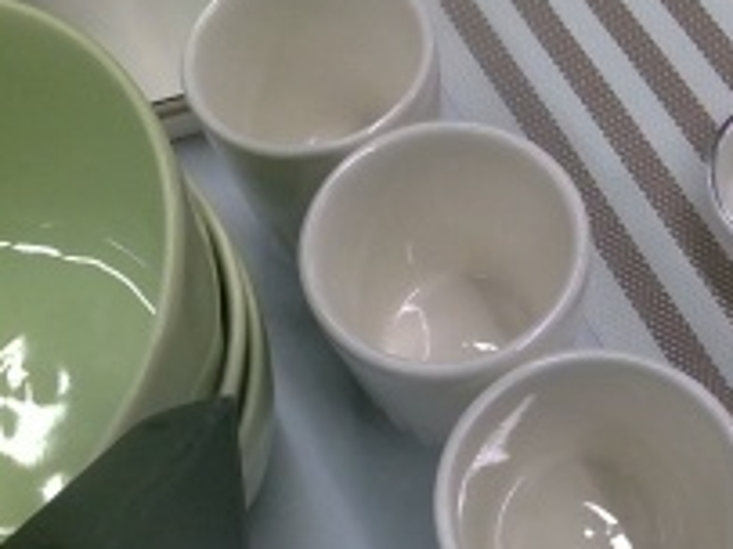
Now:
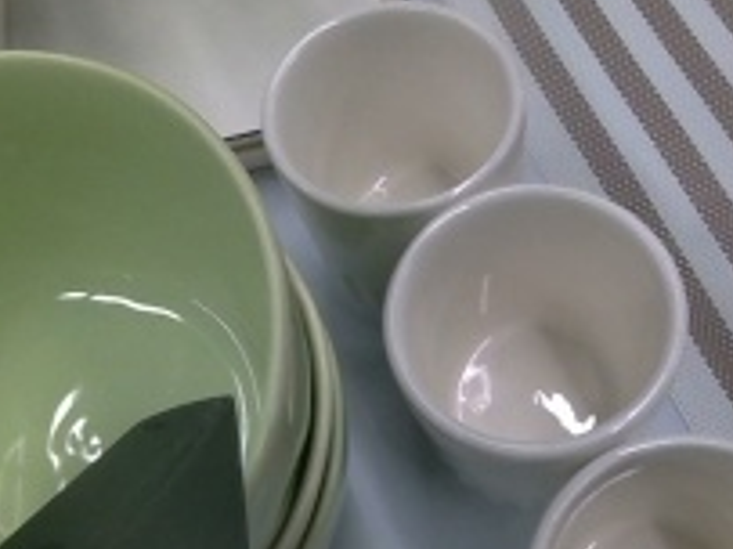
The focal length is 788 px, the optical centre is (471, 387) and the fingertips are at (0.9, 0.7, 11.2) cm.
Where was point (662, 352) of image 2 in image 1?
[568, 267]
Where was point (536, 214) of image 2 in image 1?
[446, 150]
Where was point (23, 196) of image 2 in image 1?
out of view
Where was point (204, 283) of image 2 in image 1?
[124, 225]
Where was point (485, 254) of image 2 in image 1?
[401, 192]
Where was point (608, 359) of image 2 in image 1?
[526, 291]
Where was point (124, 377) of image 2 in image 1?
[51, 325]
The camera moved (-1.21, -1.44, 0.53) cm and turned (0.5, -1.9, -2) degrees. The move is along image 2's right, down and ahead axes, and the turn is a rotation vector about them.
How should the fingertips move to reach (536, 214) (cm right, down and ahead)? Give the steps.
In image 1: (446, 150)
Lens distortion: small
Corrected for the turn = (446, 150) rotated by (-0.5, 1.9, 2) degrees = (480, 157)
Parallax in y = 157 - 214 = -57 px
Pixels from centre = 157 - 387 = -230 px
Depth = (focal length × move down - pixels from centre × move ahead) / parallax = (788 × (-1.44) - (-230) × 0.53) / (-57) = (-1134.72 - (-121.9)) / (-57) = -1012.82 / (-57) = 17.8 cm
Right of the camera = (x - centre x) × depth / focal length = (536 - 471) × 17.8 / 788 = 1.5 cm
Down from the camera = (y - centre y) × depth / focal length = (214 - 387) × 17.8 / 788 = -3.9 cm
From the fingertips = (right, down, depth) - fingertips = (1.5, -3.9, 17.8) - (0.9, 0.7, 11.2) = (0.6, -4.6, 6.6) cm
Between the fingers? no
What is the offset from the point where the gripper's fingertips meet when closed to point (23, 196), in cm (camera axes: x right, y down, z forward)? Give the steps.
In image 1: out of view, so can't triangulate
Estimated depth ≈ 17.1 cm
Right of the camera = (x - centre x) × depth / focal length = (23 - 471) × 17.1 / 788 = -9.7 cm
Down from the camera = (y - centre y) × depth / focal length = (196 - 387) × 17.1 / 788 = -4.1 cm
From the fingertips = (right, down, depth) - fingertips = (-9.7, -4.1, 17.1) - (0.9, 0.7, 11.2) = (-10.6, -4.8, 5.9) cm
Between the fingers? no
